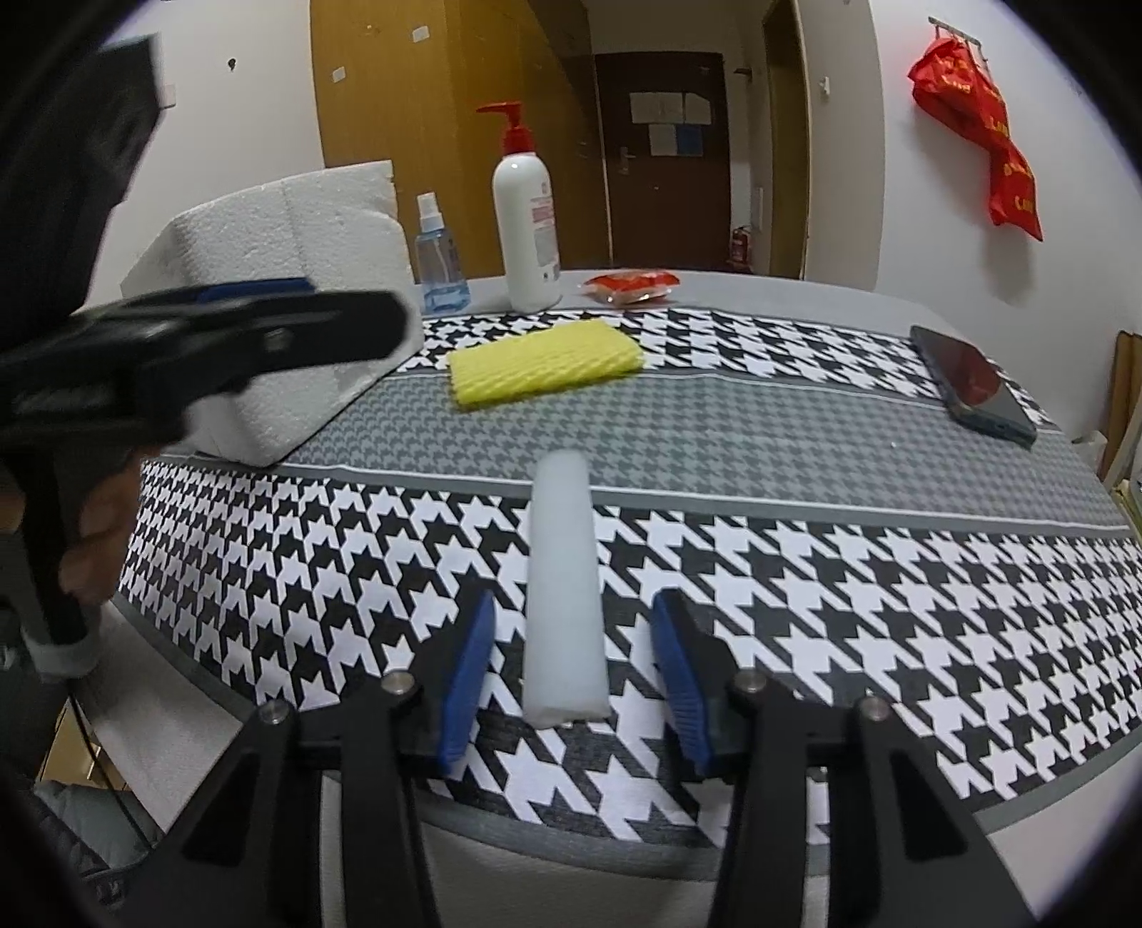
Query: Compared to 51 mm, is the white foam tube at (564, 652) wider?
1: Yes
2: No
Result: 2
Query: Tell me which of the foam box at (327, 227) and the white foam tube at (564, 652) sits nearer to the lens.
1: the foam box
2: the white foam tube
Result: 2
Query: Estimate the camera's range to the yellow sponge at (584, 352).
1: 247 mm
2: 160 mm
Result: 1
